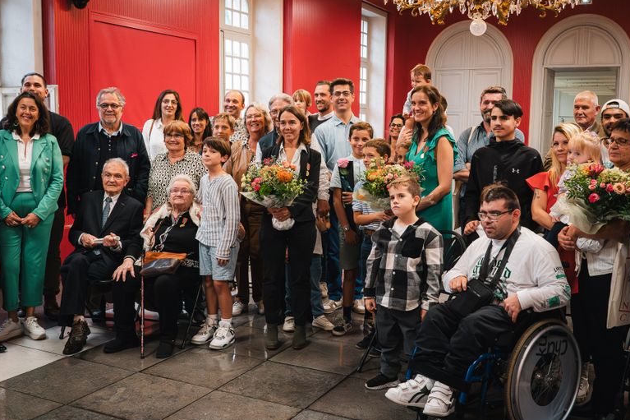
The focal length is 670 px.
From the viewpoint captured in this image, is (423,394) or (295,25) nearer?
(423,394)

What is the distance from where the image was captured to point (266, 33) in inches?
377

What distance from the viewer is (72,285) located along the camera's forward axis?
4.69 metres

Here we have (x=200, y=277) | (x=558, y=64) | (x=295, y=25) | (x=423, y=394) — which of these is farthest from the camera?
(x=558, y=64)

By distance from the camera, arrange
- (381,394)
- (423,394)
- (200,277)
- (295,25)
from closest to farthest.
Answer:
(423,394) → (381,394) → (200,277) → (295,25)

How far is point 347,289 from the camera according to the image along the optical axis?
4983mm

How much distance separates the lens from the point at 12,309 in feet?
15.9

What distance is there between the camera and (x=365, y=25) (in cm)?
1249

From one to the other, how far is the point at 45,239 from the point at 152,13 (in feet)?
11.3

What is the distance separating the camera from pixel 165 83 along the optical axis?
7.77 metres

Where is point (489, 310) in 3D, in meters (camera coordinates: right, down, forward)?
(0.84, 0.48, 3.24)

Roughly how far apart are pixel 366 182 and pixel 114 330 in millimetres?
2250

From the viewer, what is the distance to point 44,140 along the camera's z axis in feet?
16.4

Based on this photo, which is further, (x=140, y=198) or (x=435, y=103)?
(x=140, y=198)

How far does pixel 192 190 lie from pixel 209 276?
631mm

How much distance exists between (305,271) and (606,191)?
2.11m

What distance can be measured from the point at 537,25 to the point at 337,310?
8.63 metres

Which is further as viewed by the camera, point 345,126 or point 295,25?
point 295,25

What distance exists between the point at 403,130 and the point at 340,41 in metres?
5.75

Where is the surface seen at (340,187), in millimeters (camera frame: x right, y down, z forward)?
(186, -162, 4922)

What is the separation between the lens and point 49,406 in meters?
3.68

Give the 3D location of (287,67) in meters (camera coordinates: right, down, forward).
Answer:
(-0.38, -2.02, 9.58)

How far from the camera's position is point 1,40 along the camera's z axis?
648cm
